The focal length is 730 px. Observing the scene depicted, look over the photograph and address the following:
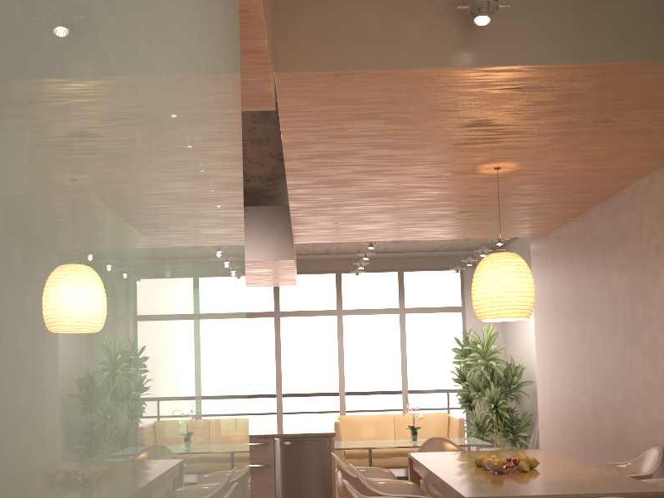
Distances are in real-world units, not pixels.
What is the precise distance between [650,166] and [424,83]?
2.36 meters

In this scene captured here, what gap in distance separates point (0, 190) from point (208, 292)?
1.90 feet

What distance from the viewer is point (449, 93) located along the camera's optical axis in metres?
3.73

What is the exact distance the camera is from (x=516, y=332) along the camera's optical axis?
11.1 m

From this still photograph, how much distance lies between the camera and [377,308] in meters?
11.9

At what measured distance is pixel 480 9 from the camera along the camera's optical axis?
10.8 feet

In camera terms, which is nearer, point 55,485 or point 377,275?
point 55,485

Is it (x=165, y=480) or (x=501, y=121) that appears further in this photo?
(x=501, y=121)

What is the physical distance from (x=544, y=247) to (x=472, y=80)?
4.44 metres

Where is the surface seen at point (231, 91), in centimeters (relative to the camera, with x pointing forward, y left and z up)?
(125, 17, 26)

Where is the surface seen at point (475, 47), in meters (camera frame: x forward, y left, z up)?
(3.45, -0.64, 0.90)

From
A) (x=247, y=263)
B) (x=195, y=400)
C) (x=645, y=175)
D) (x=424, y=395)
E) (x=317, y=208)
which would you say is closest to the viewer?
(x=195, y=400)

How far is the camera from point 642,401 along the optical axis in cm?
541

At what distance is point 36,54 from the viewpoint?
325 millimetres

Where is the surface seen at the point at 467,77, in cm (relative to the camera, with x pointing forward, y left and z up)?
(355, -63, 79)

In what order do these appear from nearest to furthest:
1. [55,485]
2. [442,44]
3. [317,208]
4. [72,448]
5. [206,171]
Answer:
[55,485] → [72,448] → [206,171] → [442,44] → [317,208]

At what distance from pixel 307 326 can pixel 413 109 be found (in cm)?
820

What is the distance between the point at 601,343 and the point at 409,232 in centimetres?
207

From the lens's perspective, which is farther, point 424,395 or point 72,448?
point 424,395

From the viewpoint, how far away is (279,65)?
134 inches

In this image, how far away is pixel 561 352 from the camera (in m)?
7.13

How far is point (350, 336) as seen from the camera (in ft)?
38.8

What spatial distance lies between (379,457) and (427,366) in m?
2.44
